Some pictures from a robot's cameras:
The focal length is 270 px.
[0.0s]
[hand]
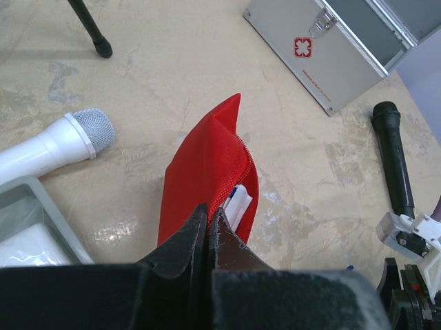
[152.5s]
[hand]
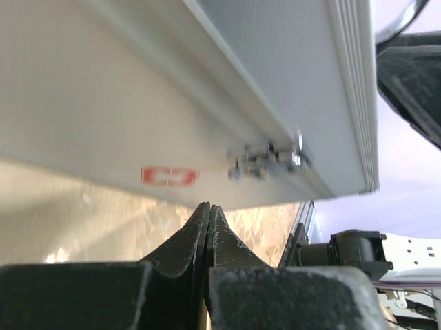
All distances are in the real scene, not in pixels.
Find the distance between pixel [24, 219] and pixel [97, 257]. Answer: It comes to 0.047 m.
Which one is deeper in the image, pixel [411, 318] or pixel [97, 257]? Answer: I think pixel [411, 318].
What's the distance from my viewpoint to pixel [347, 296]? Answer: Estimated at 0.032 m.
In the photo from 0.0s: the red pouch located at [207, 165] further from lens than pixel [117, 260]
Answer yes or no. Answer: no
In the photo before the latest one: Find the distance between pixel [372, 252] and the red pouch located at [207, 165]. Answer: My estimate is 0.382 m.
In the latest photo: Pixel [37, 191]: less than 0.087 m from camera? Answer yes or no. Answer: no
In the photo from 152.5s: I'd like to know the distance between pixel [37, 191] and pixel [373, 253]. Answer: Estimated: 0.468 m.
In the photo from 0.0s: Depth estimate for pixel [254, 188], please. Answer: That's 0.203 m.
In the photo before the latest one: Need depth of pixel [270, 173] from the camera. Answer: It's 0.385 m away.
